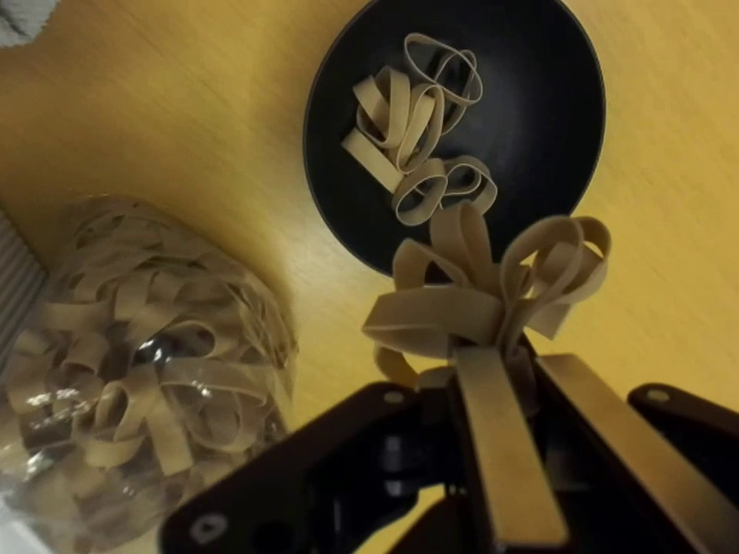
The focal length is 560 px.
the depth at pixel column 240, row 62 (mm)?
approx. 334 mm

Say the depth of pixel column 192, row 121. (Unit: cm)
approx. 34.4 cm

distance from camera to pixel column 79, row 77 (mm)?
approx. 325 mm

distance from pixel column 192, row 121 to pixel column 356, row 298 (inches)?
approx. 6.4 in

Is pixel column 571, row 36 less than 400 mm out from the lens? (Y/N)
Y

